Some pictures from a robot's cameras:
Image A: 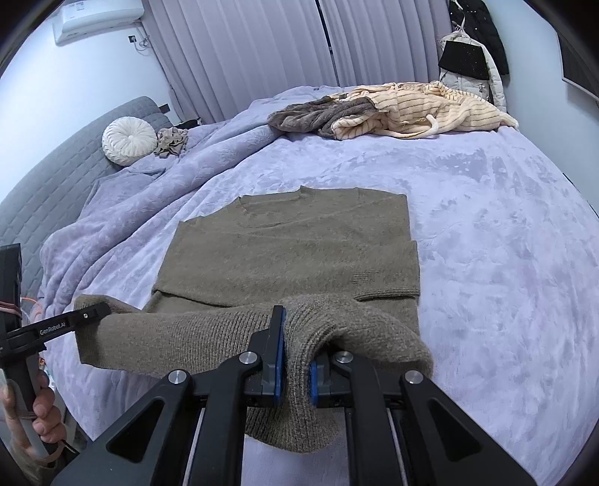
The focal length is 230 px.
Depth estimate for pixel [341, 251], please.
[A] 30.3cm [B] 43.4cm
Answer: A
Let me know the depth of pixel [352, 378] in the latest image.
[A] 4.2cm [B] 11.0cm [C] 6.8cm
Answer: C
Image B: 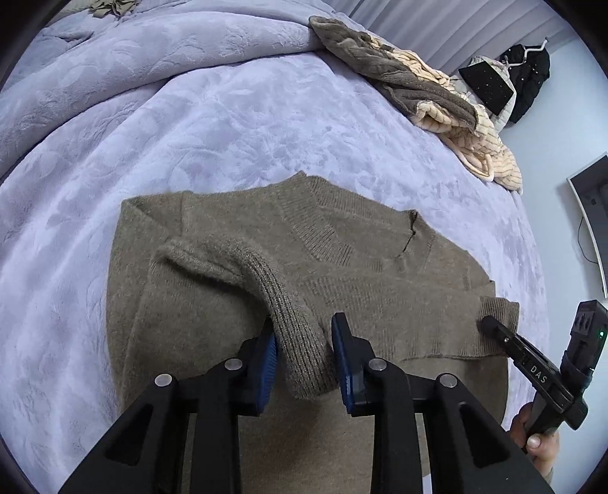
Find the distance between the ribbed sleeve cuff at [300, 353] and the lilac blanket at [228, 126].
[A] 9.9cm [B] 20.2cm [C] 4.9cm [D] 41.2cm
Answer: B
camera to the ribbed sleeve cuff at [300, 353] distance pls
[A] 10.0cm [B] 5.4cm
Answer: A
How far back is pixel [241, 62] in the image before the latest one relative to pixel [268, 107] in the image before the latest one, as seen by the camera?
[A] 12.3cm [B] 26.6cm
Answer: B
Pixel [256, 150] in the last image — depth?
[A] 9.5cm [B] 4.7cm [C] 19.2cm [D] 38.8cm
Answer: C
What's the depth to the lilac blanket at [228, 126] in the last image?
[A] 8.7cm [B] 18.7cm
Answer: B
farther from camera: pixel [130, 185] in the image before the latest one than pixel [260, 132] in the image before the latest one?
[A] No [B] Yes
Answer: B
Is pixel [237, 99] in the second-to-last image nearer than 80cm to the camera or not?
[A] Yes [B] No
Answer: B
